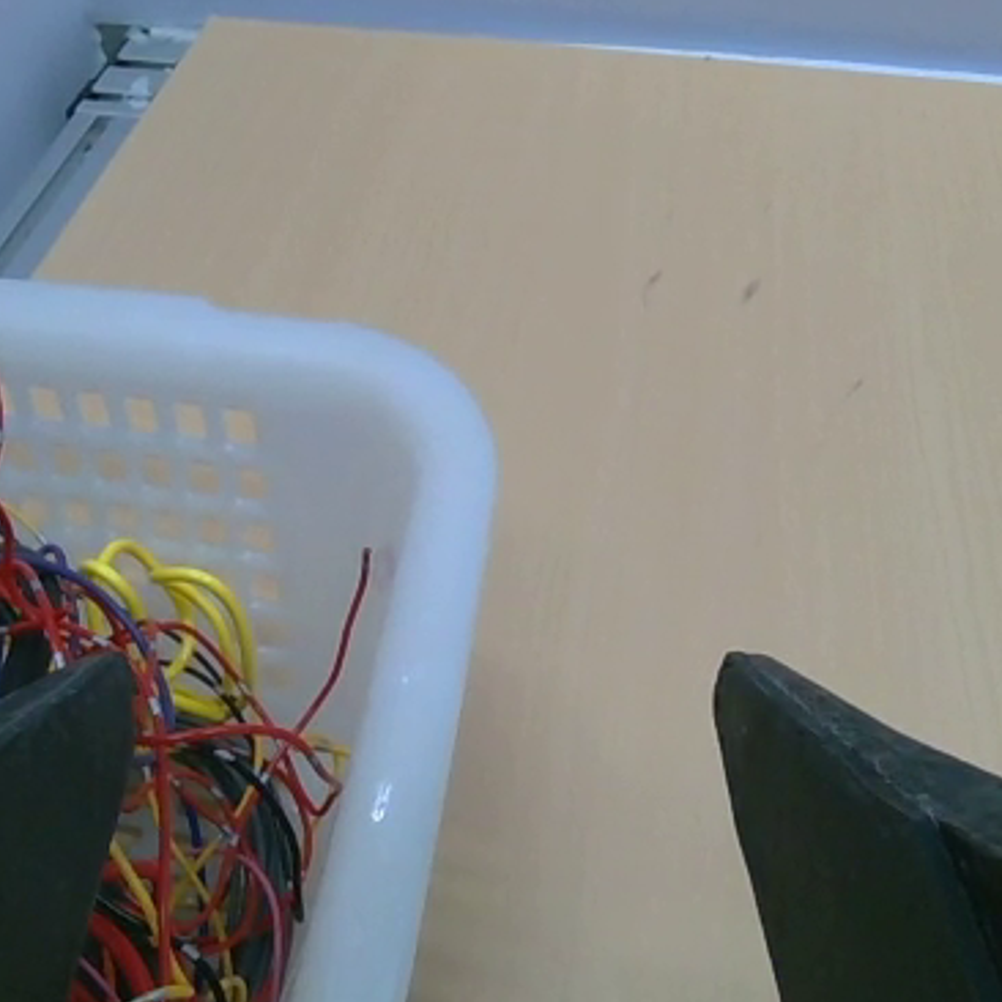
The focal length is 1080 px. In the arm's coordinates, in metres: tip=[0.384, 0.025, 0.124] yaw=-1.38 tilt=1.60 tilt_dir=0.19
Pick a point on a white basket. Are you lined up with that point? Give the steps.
White basket: at (269, 447)
Going straight down, the gripper lands at: (427, 697)
Gap right in the picture ≈ -0.031 m
Gap up in the picture ≈ 0.064 m
Picture right, in the arm's axes = (cos(yaw), sin(yaw)) = (cos(-1.38), sin(-1.38)) = (0.190, -0.982)
Picture up, in the arm's axes = (-sin(yaw), cos(yaw)) = (0.982, 0.190)
Move = gap right × picture right + gap up × picture up = -0.031 × (0.190, -0.982) + 0.064 × (0.982, 0.190) = (0.057, 0.043) m
Target = tip + move = (0.384, 0.025) + (0.057, 0.043) = (0.441, 0.068) m
Length of the move = √(0.057² + 0.043²) = 0.071 m
Lined up (within 0.02 m)? 0.071 ≥ 0.02, so no
